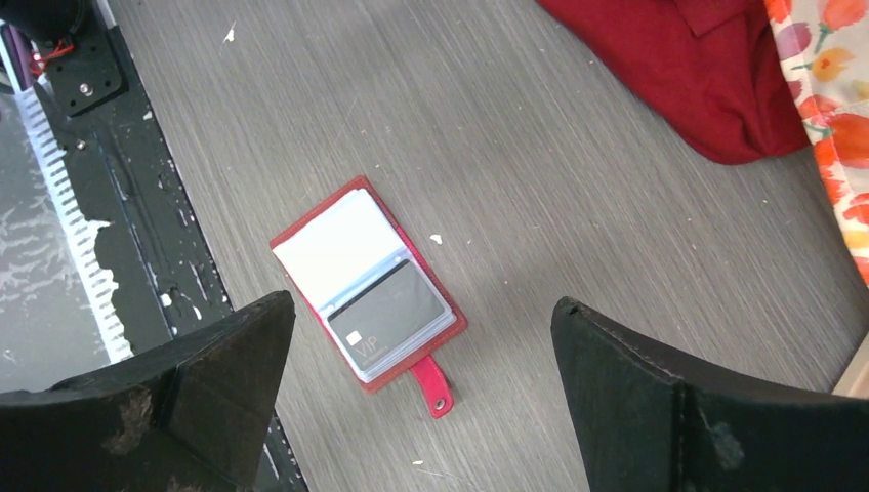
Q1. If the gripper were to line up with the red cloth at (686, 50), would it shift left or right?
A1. right

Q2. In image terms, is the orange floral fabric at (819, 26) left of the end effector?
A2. no

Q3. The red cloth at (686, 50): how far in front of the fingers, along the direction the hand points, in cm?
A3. 25.0 cm

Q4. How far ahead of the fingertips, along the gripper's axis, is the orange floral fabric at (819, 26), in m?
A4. 0.180 m

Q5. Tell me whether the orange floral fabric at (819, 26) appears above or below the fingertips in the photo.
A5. above

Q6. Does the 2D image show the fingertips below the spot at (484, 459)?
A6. no

